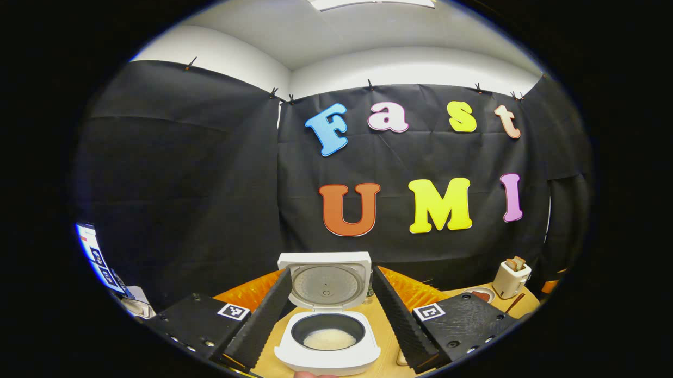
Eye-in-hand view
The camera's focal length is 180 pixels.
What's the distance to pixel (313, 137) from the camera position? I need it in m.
From the lens, pixel (313, 137) is about 0.957 metres away.
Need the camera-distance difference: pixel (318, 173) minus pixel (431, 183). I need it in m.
From the camera, pixel (318, 173) is more distant than pixel (431, 183) by 0.177 metres.
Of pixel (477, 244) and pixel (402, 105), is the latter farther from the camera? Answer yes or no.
Yes.
